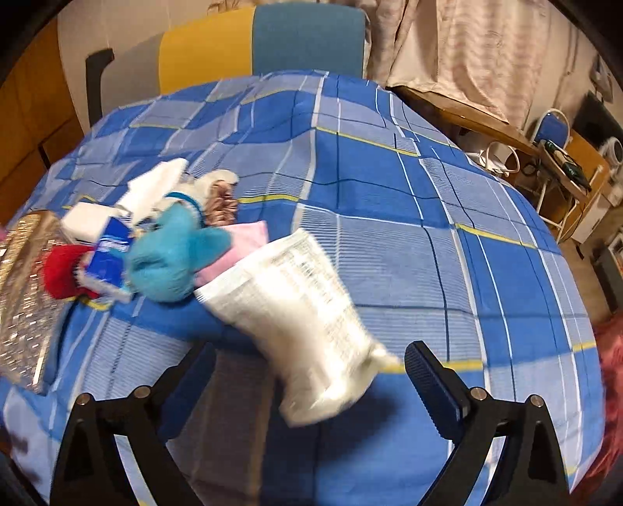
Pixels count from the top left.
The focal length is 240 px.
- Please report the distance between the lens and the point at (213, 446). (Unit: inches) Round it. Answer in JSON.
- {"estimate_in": 5}
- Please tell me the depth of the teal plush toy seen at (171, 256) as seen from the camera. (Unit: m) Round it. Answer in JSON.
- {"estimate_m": 0.13}
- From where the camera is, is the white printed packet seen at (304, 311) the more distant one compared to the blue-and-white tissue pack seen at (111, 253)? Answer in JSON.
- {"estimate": false}
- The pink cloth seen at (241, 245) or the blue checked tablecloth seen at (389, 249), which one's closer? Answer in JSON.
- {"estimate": "pink cloth"}
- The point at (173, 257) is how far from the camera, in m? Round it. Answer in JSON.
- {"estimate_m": 0.13}
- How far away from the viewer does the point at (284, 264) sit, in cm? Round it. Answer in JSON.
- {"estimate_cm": 15}
